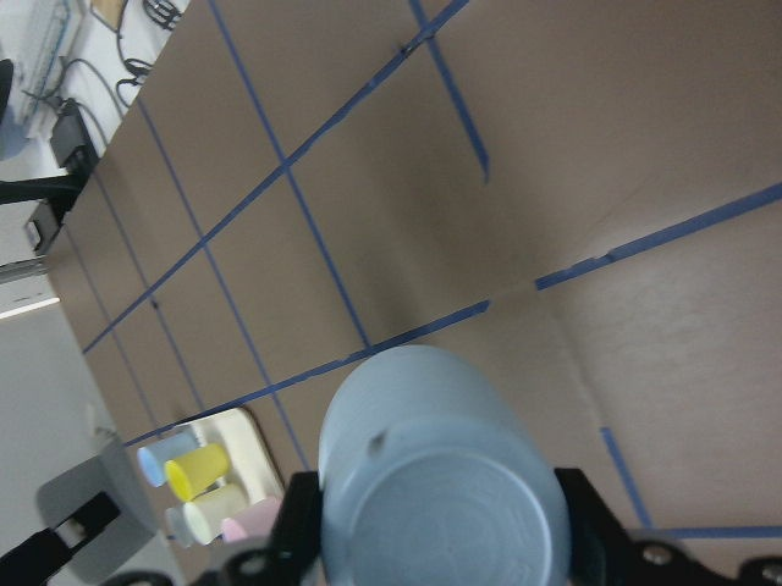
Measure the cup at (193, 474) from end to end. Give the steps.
Physical size ≈ 10.7 cm
Edges: (169, 485), (228, 459)
Size in pixels = √((228 - 169)² + (485 - 459)²) = 64 px
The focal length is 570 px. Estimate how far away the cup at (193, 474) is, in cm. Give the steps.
Distance = focal length · physical size / size in pixels = 570 · 10.7 / 64 = 95.3 cm
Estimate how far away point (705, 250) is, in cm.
40.0
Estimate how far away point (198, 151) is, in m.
0.774
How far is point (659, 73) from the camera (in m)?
0.385
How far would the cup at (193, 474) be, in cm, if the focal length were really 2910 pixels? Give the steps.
Distance = focal length · physical size / size in pixels = 2910 · 10.7 / 64 = 486.5 cm
